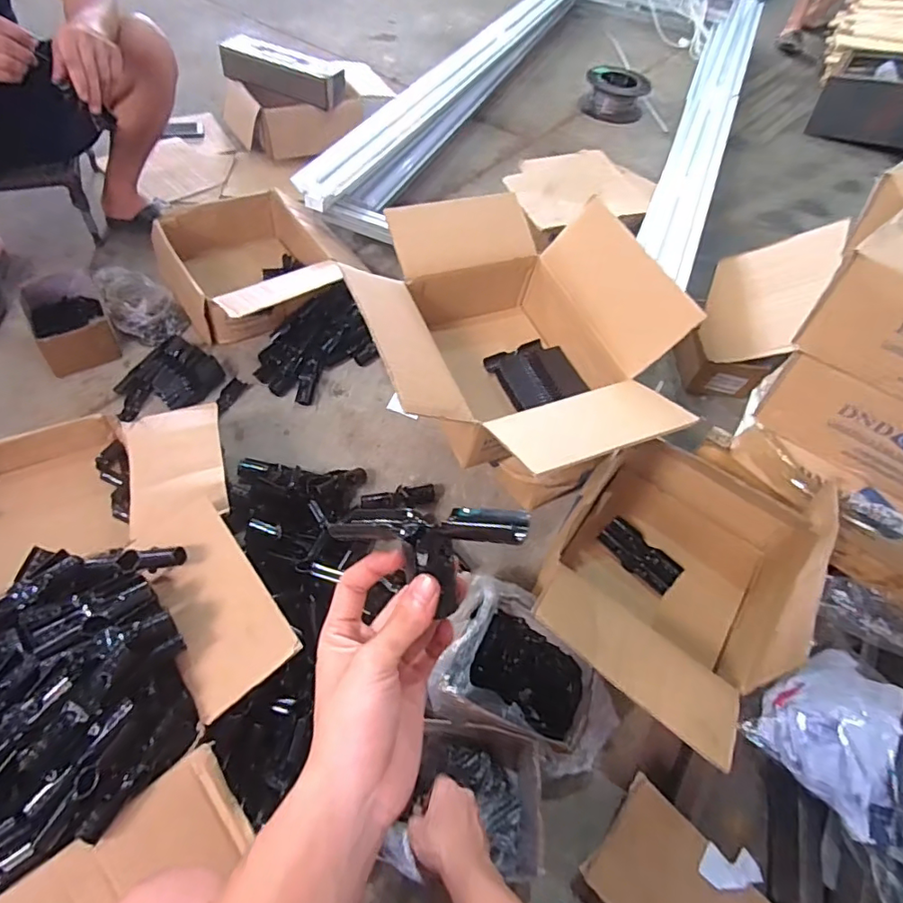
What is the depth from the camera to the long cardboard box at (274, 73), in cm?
162.9
